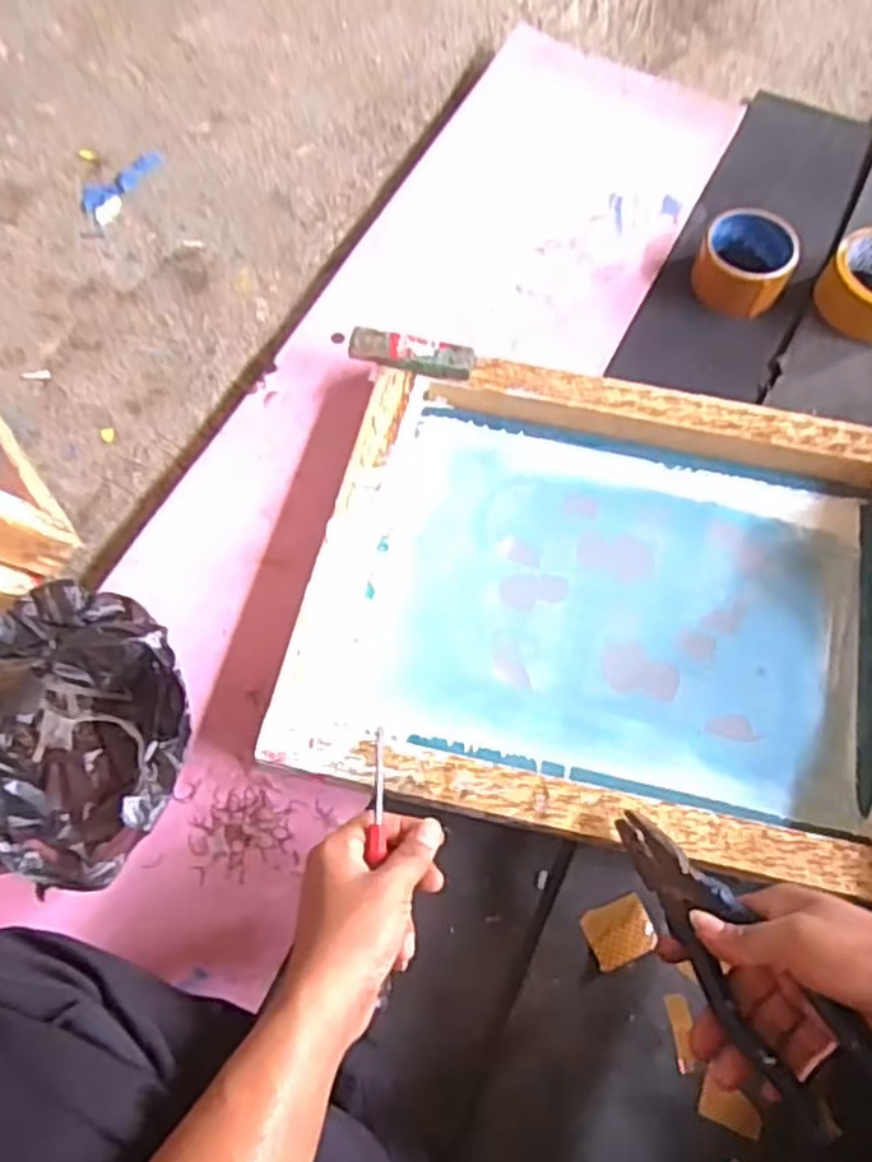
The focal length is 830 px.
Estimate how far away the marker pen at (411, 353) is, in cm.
71.1
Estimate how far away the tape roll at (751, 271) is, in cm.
78.3
